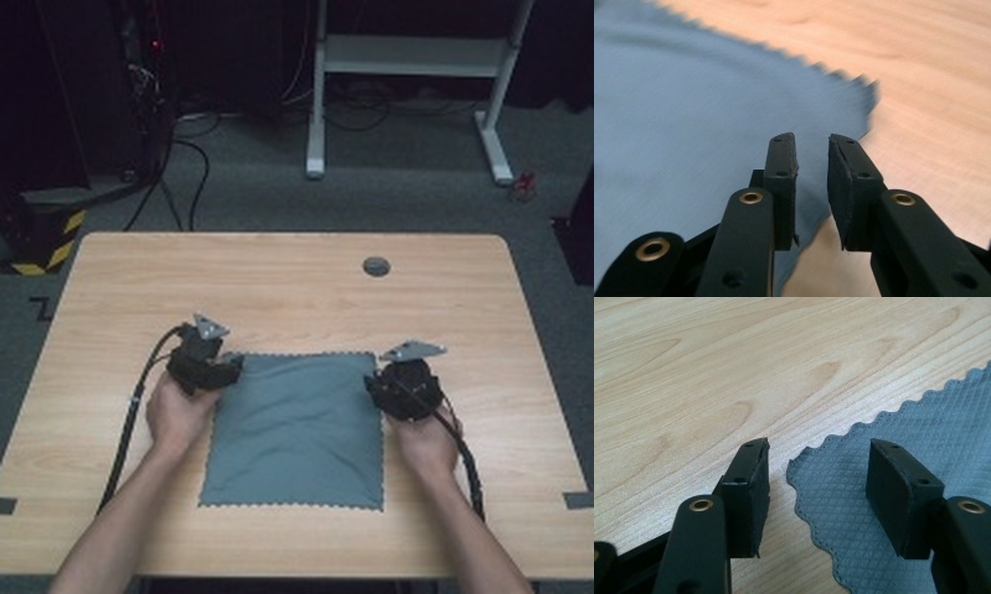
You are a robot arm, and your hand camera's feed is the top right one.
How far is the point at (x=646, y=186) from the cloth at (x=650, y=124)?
Around 35 mm.
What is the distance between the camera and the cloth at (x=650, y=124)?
Around 140 mm.
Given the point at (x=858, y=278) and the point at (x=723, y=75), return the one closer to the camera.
The point at (x=858, y=278).
